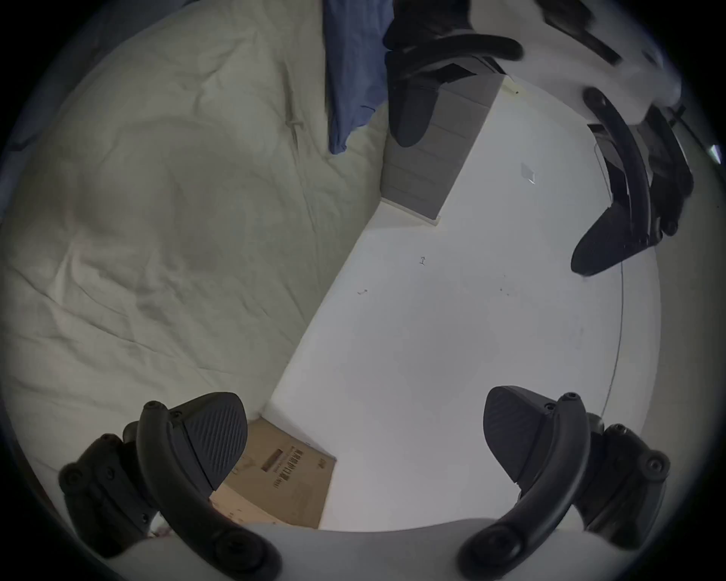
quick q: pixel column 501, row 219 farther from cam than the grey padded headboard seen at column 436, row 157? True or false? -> true
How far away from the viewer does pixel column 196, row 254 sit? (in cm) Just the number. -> 27
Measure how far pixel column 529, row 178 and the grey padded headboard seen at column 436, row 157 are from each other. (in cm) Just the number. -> 139
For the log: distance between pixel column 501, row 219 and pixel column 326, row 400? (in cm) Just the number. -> 163
